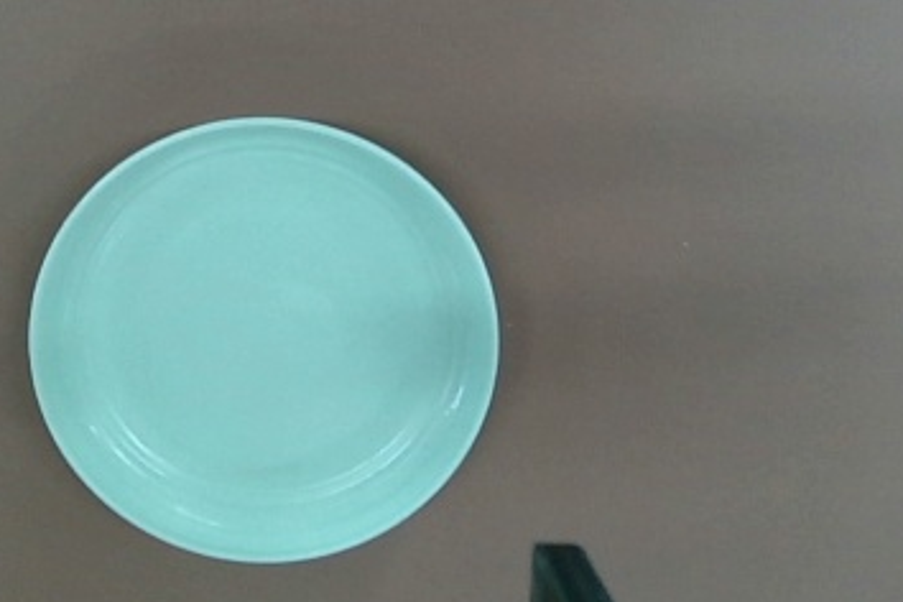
The camera depth at the green plate is 0.438 m.
The real width of the green plate is roughly 0.199 m.
